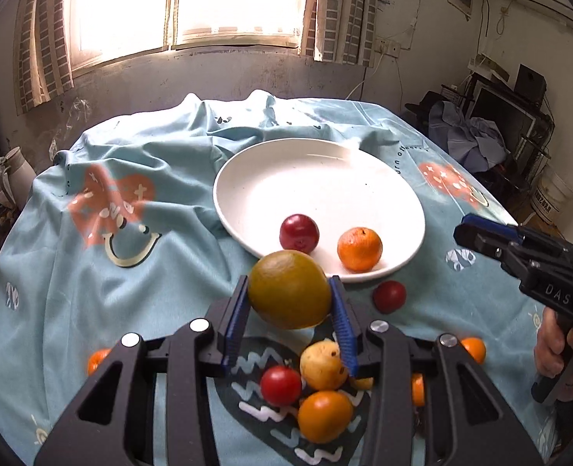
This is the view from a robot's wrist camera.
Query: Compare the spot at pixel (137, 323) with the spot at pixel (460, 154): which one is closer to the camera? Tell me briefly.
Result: The spot at pixel (137, 323) is nearer the lens.
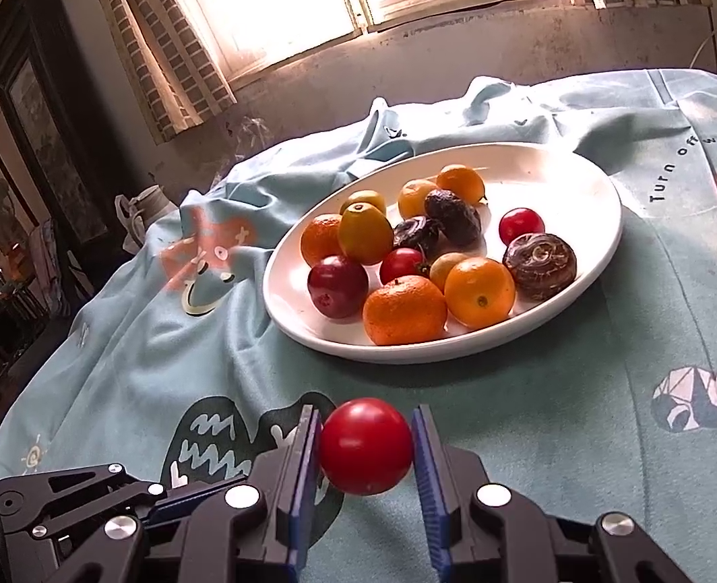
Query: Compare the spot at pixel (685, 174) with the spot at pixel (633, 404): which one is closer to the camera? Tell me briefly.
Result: The spot at pixel (633, 404) is nearer the lens.
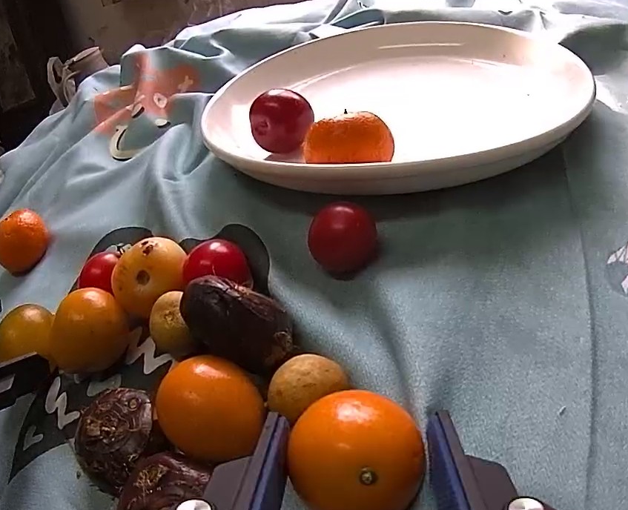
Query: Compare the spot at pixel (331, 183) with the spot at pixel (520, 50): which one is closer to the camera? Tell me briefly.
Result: The spot at pixel (331, 183) is nearer the lens.
